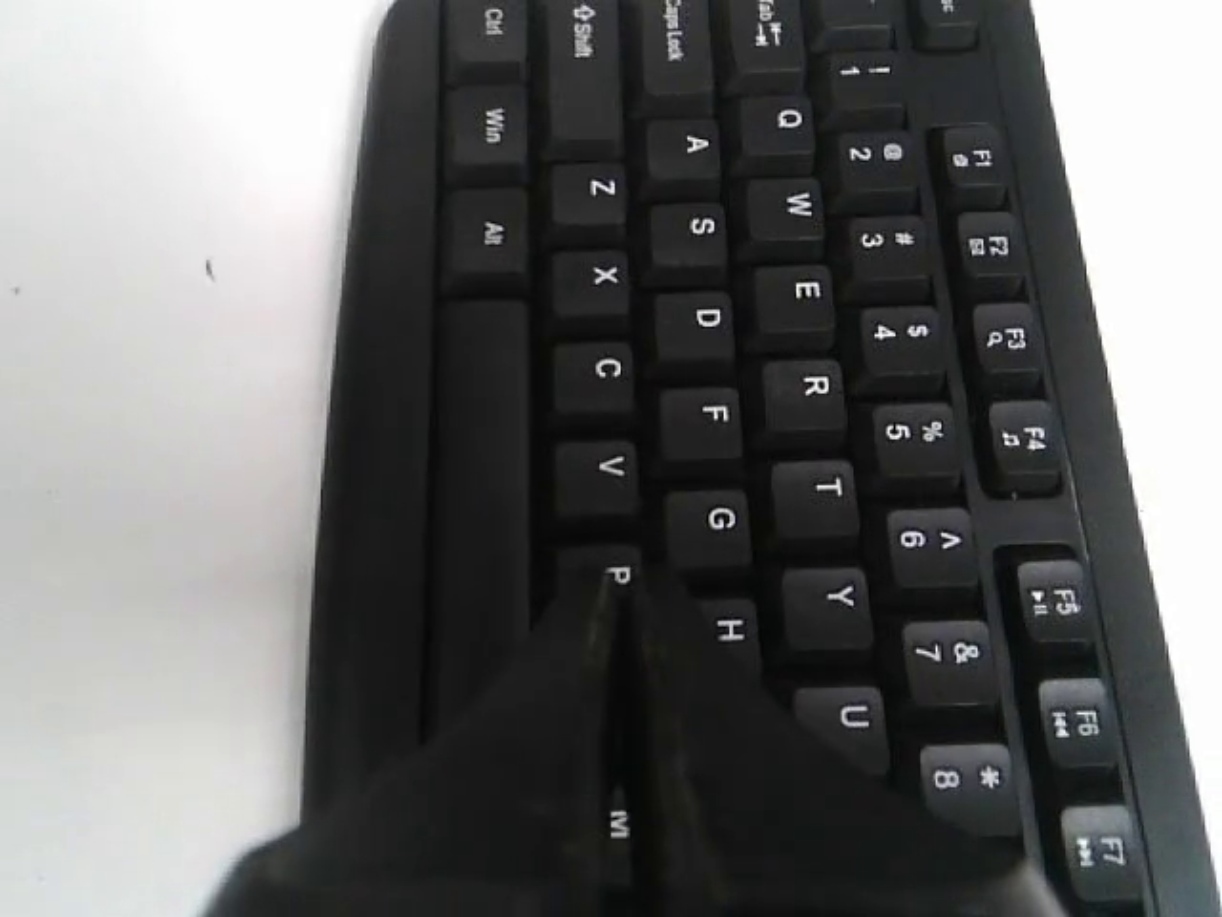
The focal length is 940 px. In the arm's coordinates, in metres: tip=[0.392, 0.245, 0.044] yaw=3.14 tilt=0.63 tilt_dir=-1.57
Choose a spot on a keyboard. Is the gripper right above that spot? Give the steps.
Keyboard: pixel (709, 409)
Spot straight below the gripper: (614, 684)
Gap right in the image: about 0.017 m
Gap up in the image: about 0.048 m
Image right, in the arm's axes = (cos(yaw), sin(yaw)) = (cos(3.14), sin(3.14)) = (-1.000, 0.002)
Image up, in the arm's axes = (-sin(yaw), cos(yaw)) = (-0.002, -1.000)
Move = gap right * image right + gap up * image up = 0.017 * (-1.000, 0.002) + 0.048 * (-0.002, -1.000) = (-0.017, -0.048) m
Goal = tip + move = (0.392, 0.245) + (-0.017, -0.048) = (0.375, 0.197) m
Distance to move = sqrt((-0.017)^2 + (-0.048)^2) = 0.051 m
Lined up (within 0.02 m)? 0.051 >= 0.02, so no
